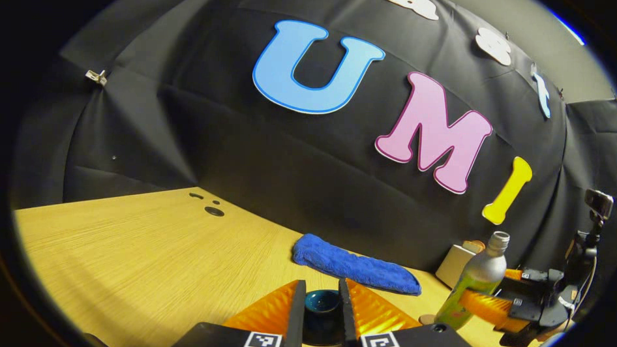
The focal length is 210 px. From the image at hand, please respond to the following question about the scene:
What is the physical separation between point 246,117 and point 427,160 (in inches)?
20.72

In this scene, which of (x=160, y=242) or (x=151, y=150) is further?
(x=151, y=150)

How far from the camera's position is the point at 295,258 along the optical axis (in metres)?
0.397

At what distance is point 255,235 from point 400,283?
1.208 ft

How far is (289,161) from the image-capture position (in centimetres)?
56.0

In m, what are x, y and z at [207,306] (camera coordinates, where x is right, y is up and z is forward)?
(-0.120, -0.168, 0.170)

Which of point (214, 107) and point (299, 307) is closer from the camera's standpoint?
point (299, 307)

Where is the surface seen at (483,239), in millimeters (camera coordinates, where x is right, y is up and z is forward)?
(655, -269, 539)

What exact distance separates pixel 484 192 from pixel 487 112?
0.327m

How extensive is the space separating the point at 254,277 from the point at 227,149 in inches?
16.29

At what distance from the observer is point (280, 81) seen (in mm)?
520

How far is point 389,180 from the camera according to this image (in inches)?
21.54

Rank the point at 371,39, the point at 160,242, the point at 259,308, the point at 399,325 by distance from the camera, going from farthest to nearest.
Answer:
the point at 371,39 → the point at 160,242 → the point at 259,308 → the point at 399,325

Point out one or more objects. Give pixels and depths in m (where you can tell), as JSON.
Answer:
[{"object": "teacup lid", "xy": [322, 319], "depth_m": 0.093}, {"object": "blue cloth", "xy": [356, 266], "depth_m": 0.416}, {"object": "wooden desk", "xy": [134, 253]}]

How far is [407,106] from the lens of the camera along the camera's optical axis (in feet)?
1.707

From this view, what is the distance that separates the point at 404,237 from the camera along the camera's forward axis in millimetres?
569

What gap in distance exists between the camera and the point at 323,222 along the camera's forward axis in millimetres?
585

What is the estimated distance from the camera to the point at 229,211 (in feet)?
1.819
